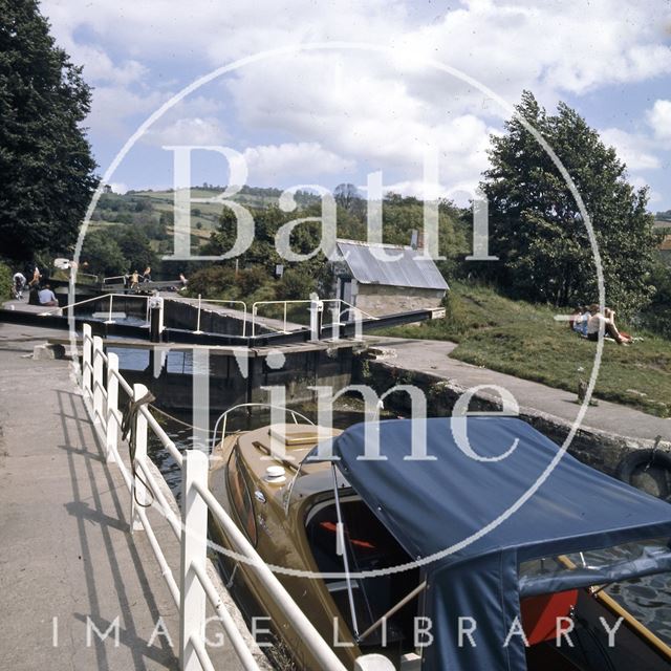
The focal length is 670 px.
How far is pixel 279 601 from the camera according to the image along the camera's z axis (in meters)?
2.21

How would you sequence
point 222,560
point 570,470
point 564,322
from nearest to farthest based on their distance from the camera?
point 570,470 → point 222,560 → point 564,322

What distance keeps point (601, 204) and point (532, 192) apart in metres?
2.74

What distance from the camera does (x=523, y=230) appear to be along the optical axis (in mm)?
26844

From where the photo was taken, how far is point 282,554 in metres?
4.48

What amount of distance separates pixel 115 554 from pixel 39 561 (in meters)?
0.46

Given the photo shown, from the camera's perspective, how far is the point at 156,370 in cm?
1426

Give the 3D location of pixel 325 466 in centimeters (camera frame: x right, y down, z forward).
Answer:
(-8, 102, 523)

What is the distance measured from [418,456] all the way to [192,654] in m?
1.81

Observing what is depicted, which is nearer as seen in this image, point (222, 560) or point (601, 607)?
point (601, 607)

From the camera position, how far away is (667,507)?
11.6ft

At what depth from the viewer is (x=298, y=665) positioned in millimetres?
3881

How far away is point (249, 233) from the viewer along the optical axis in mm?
36031

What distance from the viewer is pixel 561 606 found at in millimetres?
4137

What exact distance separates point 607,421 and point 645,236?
62.7ft

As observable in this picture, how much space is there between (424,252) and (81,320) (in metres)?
14.0

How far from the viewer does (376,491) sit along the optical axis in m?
3.79

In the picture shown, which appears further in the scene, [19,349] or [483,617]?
[19,349]

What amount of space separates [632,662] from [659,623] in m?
1.92

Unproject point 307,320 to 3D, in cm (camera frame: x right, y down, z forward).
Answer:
(-98, -54, 2359)

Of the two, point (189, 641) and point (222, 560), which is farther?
point (222, 560)

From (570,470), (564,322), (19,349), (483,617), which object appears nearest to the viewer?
(483,617)

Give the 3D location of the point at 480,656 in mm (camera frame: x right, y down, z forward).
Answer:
(618, 1368, 2854)
